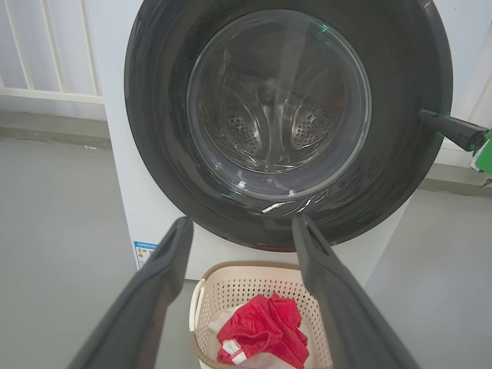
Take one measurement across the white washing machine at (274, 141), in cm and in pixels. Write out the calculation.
Physical size ≈ 53.2 cm
Opposite edges: (111, 141), (441, 141)
Size in the image = 441 - 111 = 330 px
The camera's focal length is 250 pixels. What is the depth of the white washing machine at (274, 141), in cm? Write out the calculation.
Depth = focal length × physical size / size in the image = 250 × 53.2 / 330 = 40.3 cm
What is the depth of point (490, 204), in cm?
114.9
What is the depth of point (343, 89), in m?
0.398
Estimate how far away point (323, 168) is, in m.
0.473
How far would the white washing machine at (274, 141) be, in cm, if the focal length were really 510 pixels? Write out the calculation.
Depth = focal length × physical size / size in the image = 510 × 53.2 / 330 = 82.2 cm
